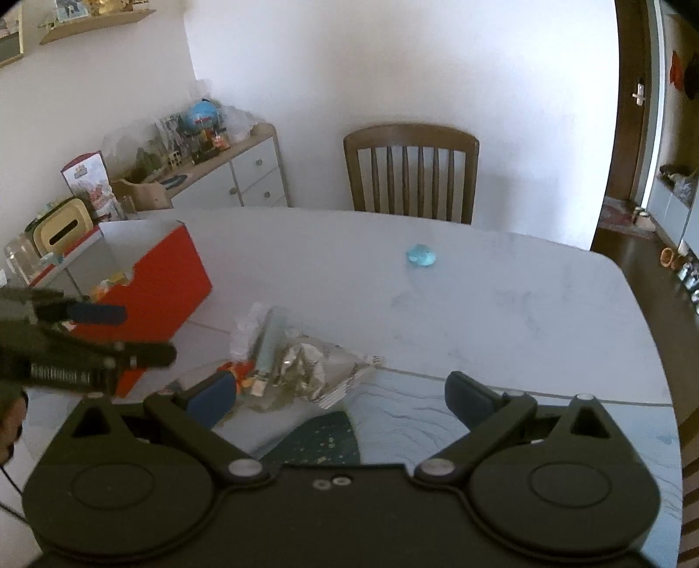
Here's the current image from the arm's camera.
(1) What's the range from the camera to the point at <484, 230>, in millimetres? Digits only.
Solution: 456
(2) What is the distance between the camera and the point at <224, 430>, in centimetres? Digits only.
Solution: 26.6
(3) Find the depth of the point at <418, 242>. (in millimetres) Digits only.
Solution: 450
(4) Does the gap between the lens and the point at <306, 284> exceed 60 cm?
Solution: No
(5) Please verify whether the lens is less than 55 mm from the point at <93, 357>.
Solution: No
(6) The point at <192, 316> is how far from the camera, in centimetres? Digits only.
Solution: 39.5
